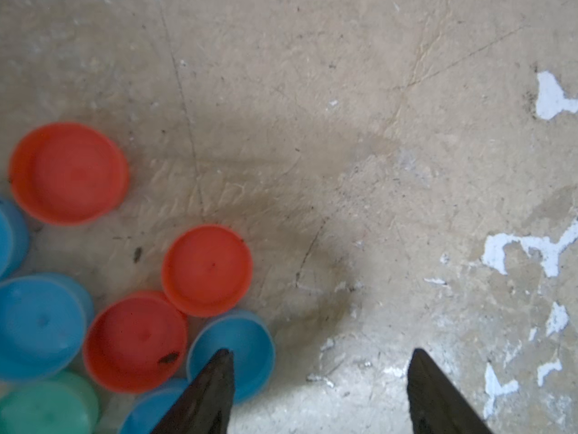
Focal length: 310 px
Please find the distance between the small round blue plastic cap at <28, 322> and the gripper's fingertips. Use cm.

8.4 centimeters

